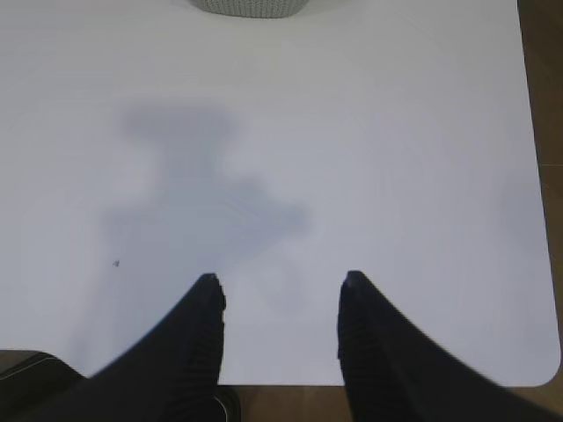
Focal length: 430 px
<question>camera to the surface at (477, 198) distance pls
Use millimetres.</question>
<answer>Approximately 406 mm.</answer>
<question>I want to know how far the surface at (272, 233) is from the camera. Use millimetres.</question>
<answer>Its depth is about 389 mm.</answer>
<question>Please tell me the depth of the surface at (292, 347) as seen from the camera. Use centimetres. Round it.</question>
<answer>Close to 37 cm.</answer>
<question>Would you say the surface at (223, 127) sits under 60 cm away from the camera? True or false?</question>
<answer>true</answer>
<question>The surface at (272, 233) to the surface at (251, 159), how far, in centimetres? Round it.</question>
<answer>approx 7 cm</answer>
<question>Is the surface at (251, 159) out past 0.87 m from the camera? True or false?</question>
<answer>false</answer>
